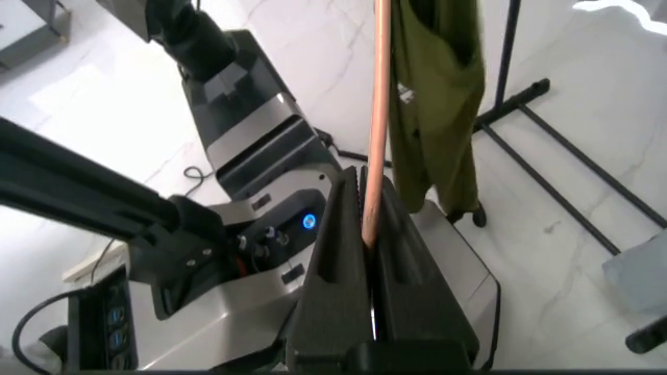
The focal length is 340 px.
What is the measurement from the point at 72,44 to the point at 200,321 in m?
3.10

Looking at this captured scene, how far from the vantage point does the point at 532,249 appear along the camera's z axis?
91.8 centimetres

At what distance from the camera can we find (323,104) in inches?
54.64

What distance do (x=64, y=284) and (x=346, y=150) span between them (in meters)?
1.26

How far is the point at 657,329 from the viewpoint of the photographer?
2.417 feet

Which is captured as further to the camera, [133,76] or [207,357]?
[133,76]

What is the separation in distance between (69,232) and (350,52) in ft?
4.91

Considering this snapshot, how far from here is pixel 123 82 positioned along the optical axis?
198.6 centimetres

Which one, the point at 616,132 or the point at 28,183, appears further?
the point at 616,132

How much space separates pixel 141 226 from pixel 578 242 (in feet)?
3.38

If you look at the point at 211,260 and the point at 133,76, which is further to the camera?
the point at 133,76

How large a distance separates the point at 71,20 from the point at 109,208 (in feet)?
11.40

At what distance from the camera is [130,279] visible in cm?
30.7

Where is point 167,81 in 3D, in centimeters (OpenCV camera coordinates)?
(-89.6, -57.3, 181.9)

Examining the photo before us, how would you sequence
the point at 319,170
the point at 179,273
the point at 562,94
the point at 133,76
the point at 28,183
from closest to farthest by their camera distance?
the point at 28,183 < the point at 179,273 < the point at 319,170 < the point at 562,94 < the point at 133,76

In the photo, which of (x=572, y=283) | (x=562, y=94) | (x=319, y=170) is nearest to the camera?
(x=319, y=170)

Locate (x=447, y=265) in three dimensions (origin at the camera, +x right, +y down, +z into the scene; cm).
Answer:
(24.9, 16.8, 72.1)

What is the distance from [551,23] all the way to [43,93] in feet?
9.98

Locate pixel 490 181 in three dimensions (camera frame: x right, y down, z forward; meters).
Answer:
(0.495, -0.016, 1.046)

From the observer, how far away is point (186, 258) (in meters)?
0.32

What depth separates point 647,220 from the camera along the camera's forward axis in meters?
0.86

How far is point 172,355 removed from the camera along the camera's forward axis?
1.080 ft

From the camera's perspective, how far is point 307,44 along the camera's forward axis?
160.3 centimetres
